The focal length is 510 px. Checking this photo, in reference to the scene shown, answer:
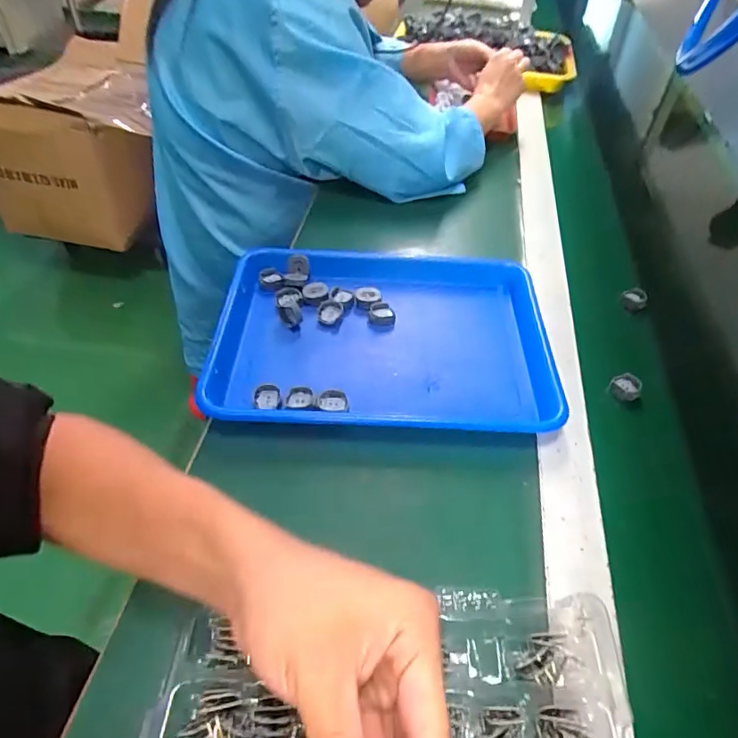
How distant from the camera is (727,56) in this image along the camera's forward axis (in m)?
1.022

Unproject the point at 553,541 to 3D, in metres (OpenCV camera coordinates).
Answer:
(0.146, 0.137, 0.396)

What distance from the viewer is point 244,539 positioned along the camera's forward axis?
0.241m

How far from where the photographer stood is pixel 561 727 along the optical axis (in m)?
0.290

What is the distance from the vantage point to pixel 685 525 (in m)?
0.497

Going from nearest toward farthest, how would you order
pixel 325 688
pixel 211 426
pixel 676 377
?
pixel 325 688 < pixel 211 426 < pixel 676 377

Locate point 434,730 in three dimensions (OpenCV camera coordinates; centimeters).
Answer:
(2.4, 13.2, 18.1)

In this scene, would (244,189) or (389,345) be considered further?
(244,189)

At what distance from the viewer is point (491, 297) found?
61.2 centimetres

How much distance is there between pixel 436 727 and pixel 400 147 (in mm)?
668

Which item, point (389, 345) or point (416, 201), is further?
point (416, 201)

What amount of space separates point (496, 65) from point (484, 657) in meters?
0.836

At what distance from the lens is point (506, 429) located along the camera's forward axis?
0.450m

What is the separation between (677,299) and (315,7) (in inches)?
32.24

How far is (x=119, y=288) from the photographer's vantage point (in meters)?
1.904

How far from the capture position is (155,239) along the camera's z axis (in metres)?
1.831

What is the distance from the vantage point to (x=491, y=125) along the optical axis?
2.836ft

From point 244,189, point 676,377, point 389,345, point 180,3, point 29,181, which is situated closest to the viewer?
point 389,345

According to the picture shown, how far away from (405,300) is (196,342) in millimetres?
780

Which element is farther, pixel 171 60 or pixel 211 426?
pixel 171 60

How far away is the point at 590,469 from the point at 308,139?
1.816 feet

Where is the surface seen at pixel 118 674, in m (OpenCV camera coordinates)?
(-0.160, 0.196, 0.327)

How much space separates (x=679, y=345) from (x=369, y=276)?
0.784 m
